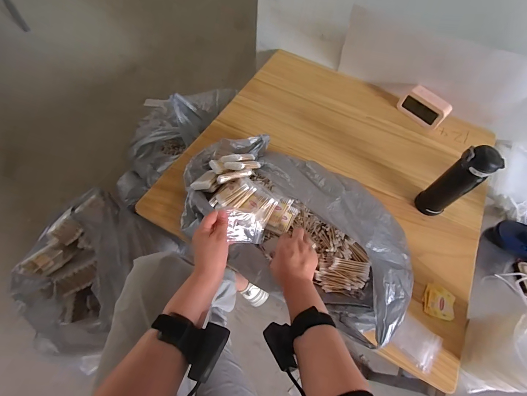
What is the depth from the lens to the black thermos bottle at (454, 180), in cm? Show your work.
Edge pixels: (416, 208), (496, 150)
True span across the view ≈ 22.7 cm
Apparent span = √((496 - 416)² + (208 - 150)²) = 99 px
Focal length ≈ 270 px
Distance from the camera = focal length × true span / apparent span = 270 × 22.7 / 99 = 61.9 cm
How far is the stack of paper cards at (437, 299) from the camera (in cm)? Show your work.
Edge pixels: (439, 284), (439, 319)
True span across the view ≈ 7.6 cm
Apparent span = 319 - 284 = 35 px
Distance from the camera = focal length × true span / apparent span = 270 × 7.6 / 35 = 58.6 cm
